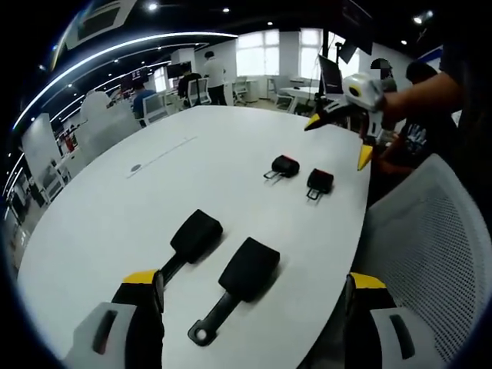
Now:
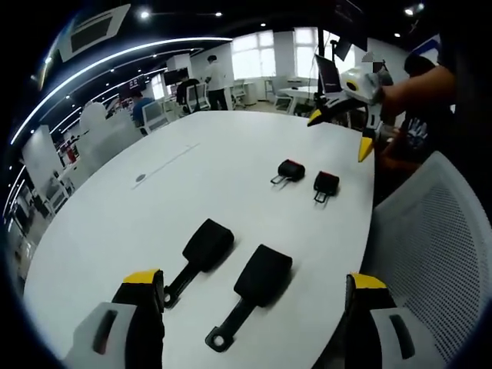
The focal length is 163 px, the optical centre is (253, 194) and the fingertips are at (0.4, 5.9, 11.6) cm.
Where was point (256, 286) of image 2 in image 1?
[241, 280]
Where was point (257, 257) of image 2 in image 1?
[244, 250]
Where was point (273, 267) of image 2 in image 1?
[260, 261]
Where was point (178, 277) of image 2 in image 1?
[165, 267]
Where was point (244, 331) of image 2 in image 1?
[227, 326]
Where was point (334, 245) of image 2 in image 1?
[324, 243]
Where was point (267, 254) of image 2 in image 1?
[254, 247]
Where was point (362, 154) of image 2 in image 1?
[361, 162]
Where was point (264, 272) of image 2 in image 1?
[250, 266]
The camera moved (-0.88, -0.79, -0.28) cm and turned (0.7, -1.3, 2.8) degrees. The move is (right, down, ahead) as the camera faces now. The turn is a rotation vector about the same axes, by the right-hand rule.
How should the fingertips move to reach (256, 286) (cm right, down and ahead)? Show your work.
Match in image 1: (241, 280)
Lens distortion: too large to triangulate
Depth by eye ≈ 17.4 cm
Right of the camera ≈ 0.4 cm
Down from the camera ≈ 11.0 cm
From the fingertips = (right, down, depth) − fingertips = (0.4, 11.0, 17.4) − (0.4, 5.9, 11.6) = (0.0, 5.1, 5.8) cm
Between the fingers? no
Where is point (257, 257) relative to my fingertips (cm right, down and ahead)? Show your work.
Match in image 1: (244, 250)
Lens distortion: small
Without the rotation = (244, 250) rotated by (-0.7, 1.3, -2.8) degrees = (250, 252)
Parallax in x = 250 − 257 = -7 px, too small to triangulate
Depth by eye ≈ 20.0 cm
Right of the camera ≈ 0.6 cm
Down from the camera ≈ 8.0 cm
From the fingertips = (right, down, depth) − fingertips = (0.6, 8.0, 20.0) − (0.4, 5.9, 11.6) = (0.2, 2.1, 8.4) cm
Between the fingers? no
